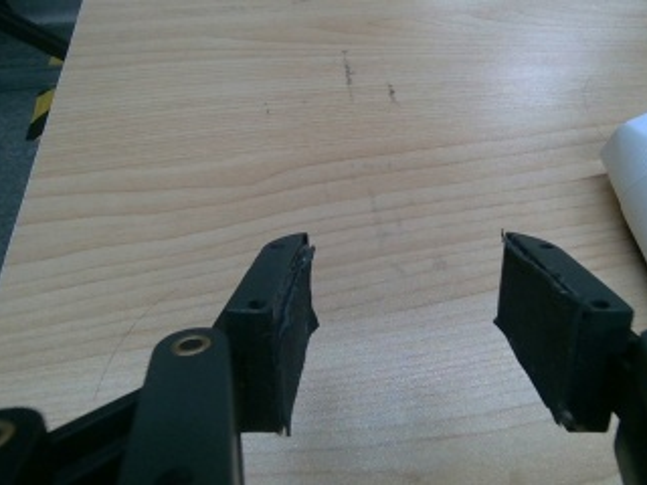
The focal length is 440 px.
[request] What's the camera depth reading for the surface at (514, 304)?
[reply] Looks like 3.6 in.
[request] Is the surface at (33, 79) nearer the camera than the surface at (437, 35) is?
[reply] no
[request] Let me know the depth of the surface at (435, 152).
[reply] That's 7.9 in.
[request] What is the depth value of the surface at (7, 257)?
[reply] Maybe 7.1 in.
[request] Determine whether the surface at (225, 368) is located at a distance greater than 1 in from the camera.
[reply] yes
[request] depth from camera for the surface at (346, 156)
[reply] Approximately 7.9 in.
